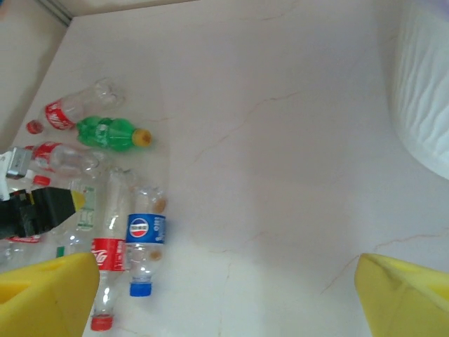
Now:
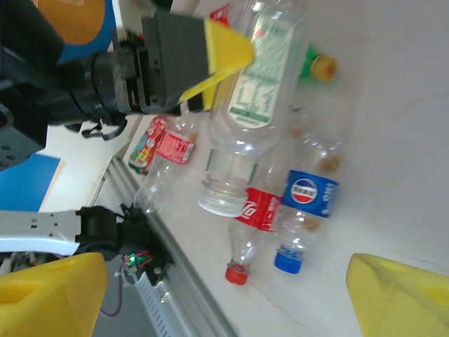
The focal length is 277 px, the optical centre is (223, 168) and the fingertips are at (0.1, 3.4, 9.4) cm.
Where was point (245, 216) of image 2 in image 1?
[98, 264]
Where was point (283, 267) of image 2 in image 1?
[137, 294]
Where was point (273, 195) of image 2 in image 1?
[119, 239]
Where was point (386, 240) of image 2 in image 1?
[203, 247]
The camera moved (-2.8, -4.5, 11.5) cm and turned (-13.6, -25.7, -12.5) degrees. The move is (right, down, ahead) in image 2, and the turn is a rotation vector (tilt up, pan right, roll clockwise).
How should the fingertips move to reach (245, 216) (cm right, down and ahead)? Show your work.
Match in image 1: (98, 264)
Lens distortion: small
Corrected for the turn = (98, 264) rotated by (13.6, 25.7, 12.5) degrees = (223, 176)
Parallax in y = 176 − 216 = -40 px
Pixels from centre = 176 − 168 = 8 px
Depth = (focal length × move down − pixels from centre × move ahead) ÷ parallax = (277 × (-4.5) − 8 × 11.5) ÷ (-40) = (-1246.5 − 92) ÷ (-40) = -1338.5 ÷ (-40) = 33.5 cm
Right of the camera = (x − centre x) × depth ÷ focal length = (245 − 223) × 33.5 ÷ 277 = 2.7 cm
Down from the camera = (y − centre y) × depth ÷ focal length = (216 − 168) × 33.5 ÷ 277 = 5.8 cm
From the fingertips = (right, down, depth) − fingertips = (2.7, 5.8, 33.5) − (0.1, 3.4, 9.4) = (2.6, 2.4, 24.1) cm
Would the fingertips close on that exact spot? no
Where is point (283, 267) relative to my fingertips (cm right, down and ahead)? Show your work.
Match in image 1: (137, 294)
Lens distortion: small
Corrected for the turn = (137, 294) rotated by (13.6, 25.7, 12.5) degrees = (250, 211)
Parallax in y = 211 − 267 = -56 px
Pixels from centre = 211 − 168 = 43 px
Depth = (focal length × move down − pixels from centre × move ahead) ÷ parallax = (277 × (-4.5) − 43 × 11.5) ÷ (-56) = (-1246.5 − 494.5) ÷ (-56) = -1741 ÷ (-56) = 31.1 cm
Right of the camera = (x − centre x) × depth ÷ focal length = (283 − 223) × 31.1 ÷ 277 = 6.7 cm
Down from the camera = (y − centre y) × depth ÷ focal length = (267 − 168) × 31.1 ÷ 277 = 11.1 cm
From the fingertips = (right, down, depth) − fingertips = (6.7, 11.1, 31.1) − (0.1, 3.4, 9.4) = (6.6, 7.7, 21.7) cm
Would the fingertips close on that exact spot? no
